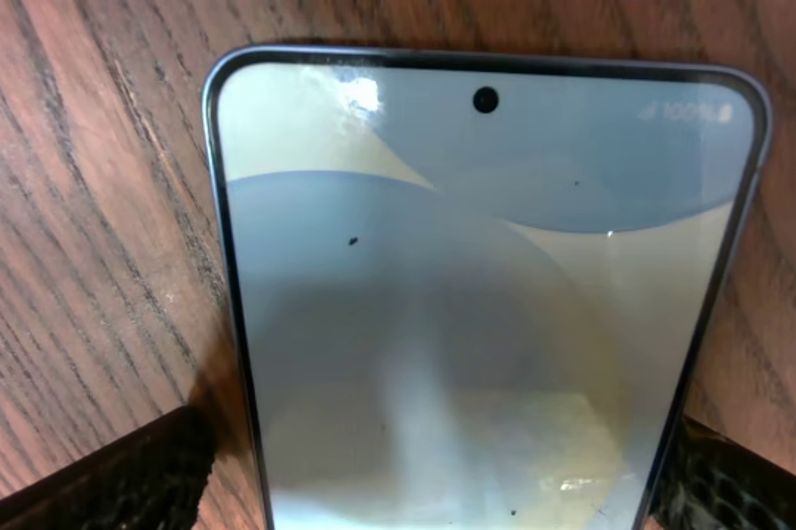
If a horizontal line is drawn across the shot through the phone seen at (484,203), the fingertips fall below it.
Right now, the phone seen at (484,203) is 50 mm from the gripper tips.
